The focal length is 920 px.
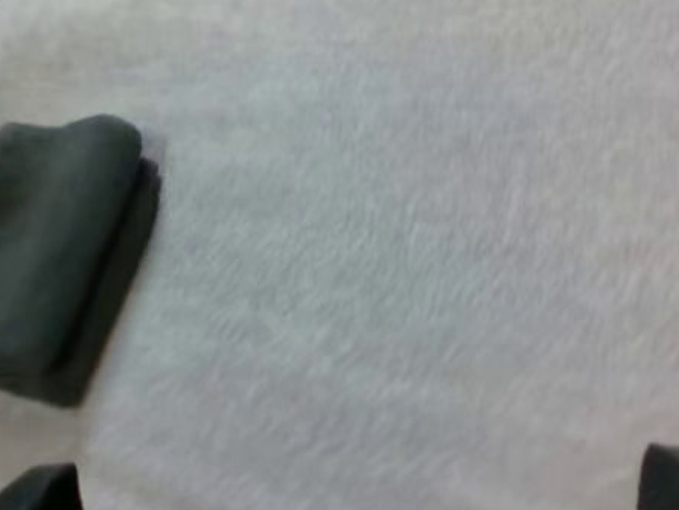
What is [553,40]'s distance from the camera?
0.498 m

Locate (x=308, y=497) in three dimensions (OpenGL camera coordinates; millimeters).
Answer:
(-15, -117, -443)

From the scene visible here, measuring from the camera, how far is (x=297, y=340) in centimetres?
48.5

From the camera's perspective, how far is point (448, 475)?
0.418 metres

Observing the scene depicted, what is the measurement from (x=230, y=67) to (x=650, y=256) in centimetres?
29.8

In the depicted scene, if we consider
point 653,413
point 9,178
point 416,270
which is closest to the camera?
point 653,413

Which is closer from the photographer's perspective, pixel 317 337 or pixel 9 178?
pixel 317 337

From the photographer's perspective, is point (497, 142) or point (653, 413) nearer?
point (653, 413)

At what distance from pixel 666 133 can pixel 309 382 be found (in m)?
0.209

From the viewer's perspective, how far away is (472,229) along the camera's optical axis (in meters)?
0.469

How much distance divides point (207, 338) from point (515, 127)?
0.655 ft

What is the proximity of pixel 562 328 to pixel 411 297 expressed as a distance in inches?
3.06

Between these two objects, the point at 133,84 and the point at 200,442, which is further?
the point at 133,84

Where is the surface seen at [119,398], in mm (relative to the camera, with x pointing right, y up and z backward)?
(-125, -81, -520)

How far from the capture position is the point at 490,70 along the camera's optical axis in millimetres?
507

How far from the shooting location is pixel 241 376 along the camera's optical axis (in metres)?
0.491

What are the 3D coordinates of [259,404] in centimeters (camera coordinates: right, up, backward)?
(-4.2, -7.8, -47.8)

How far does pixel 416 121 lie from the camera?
1.690 feet

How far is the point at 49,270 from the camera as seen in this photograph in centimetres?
53.8

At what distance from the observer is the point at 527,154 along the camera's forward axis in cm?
47.5

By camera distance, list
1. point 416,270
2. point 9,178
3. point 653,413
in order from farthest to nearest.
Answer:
point 9,178, point 416,270, point 653,413

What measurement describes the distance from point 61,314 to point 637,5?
0.348 metres

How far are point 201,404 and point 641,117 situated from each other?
10.44 inches
